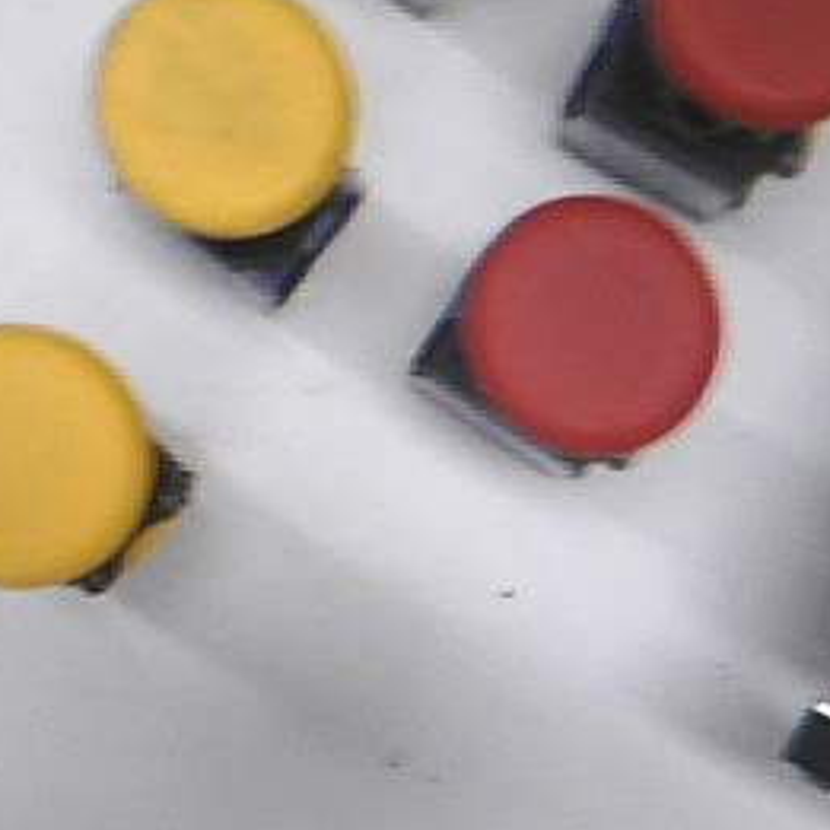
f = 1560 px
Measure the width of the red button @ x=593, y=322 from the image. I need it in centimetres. Probably around 3.8 cm.
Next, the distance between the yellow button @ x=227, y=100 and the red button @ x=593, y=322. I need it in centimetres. Close to 6.2 cm.
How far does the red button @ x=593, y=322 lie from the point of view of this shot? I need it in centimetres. Its depth is about 22.6 cm.
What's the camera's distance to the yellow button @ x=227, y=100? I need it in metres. The depth is 0.224 m.
